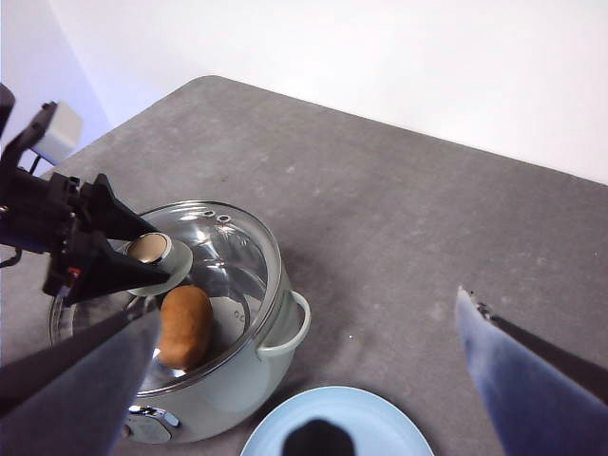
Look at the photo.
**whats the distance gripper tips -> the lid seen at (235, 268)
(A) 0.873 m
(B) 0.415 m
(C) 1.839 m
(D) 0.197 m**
(B) 0.415 m

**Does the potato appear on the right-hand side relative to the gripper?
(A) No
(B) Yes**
(A) No

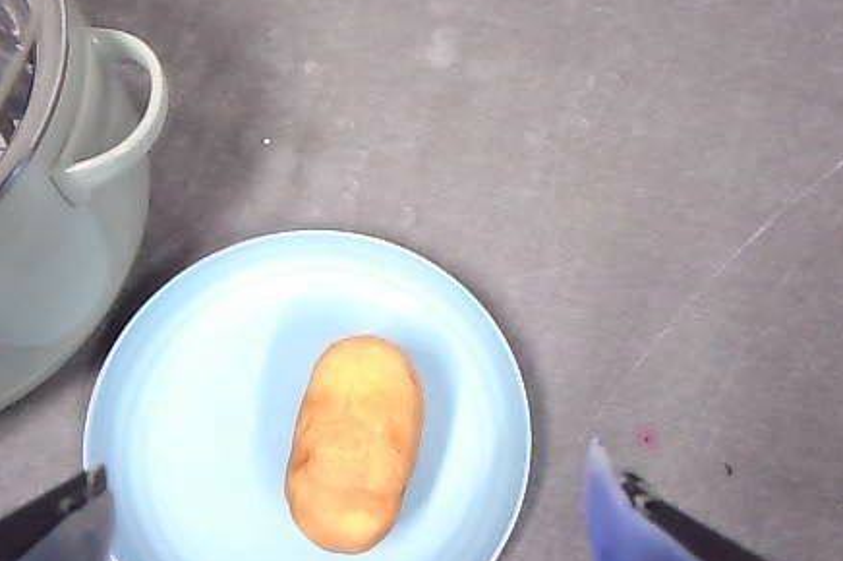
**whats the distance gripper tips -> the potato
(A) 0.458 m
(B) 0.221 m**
(B) 0.221 m

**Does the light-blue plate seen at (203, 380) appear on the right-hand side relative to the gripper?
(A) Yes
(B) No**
(B) No

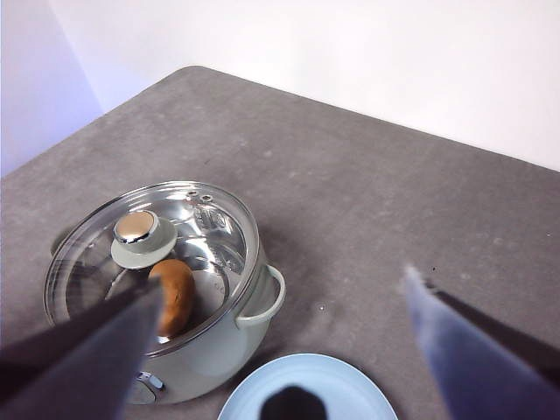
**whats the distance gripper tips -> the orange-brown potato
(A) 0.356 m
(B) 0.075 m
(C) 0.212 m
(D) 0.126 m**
(A) 0.356 m

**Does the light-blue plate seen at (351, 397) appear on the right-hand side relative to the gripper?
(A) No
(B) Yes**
(B) Yes

